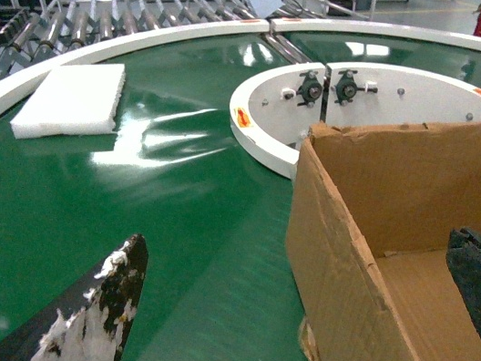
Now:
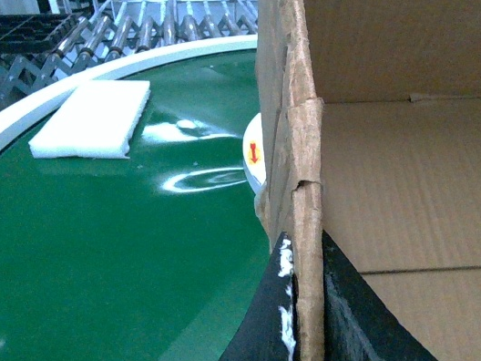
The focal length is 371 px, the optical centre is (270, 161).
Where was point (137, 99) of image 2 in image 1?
[115, 81]
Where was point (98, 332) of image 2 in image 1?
hidden
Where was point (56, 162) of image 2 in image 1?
[39, 142]
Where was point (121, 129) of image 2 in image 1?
[106, 106]
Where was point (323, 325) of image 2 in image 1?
on the gripper
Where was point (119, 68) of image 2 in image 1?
[89, 55]
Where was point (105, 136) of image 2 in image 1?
[88, 114]
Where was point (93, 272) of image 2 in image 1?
[102, 231]
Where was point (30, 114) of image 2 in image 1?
[3, 98]
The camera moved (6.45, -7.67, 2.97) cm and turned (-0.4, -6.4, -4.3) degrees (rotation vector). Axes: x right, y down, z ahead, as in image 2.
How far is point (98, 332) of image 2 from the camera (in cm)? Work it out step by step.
Same point in image 1: hidden, so can't triangulate
Depth by eye: about 44.8 cm
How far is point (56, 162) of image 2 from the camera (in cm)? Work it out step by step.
Same point in image 1: (39, 142)
Lens distortion: small
Corrected for the turn = (39, 142) rotated by (0.4, 6.4, 4.3) degrees = (95, 126)
Parallax in x = 95 - 56 = 39 px
Pixels from centre = 95 - 270 = -175 px
Depth = (focal length * move right - pixels from centre * move ahead) / parallax = (371 * 6.45 - (-175) * 2.97) / 39 = (2392.95 - (-519.75)) / 39 = 2912.7 / 39 = 74.7 cm
